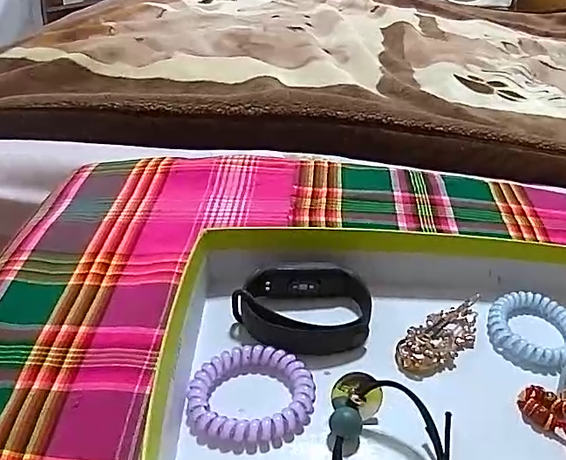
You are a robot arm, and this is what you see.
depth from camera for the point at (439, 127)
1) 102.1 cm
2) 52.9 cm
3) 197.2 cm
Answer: 2)
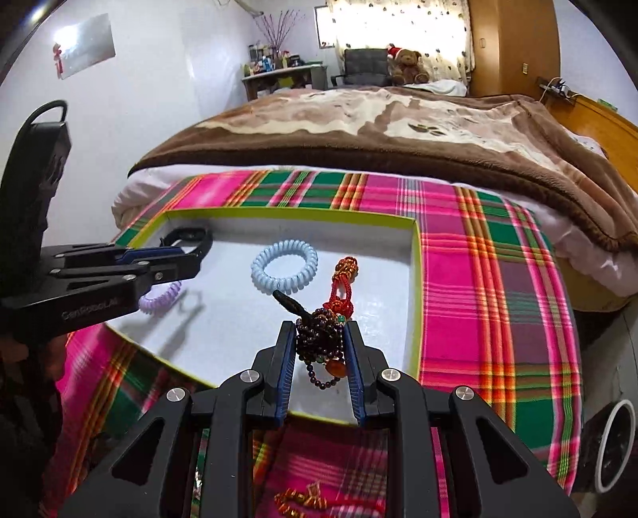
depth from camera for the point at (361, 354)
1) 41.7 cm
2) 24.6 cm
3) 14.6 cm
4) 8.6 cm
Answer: 4)
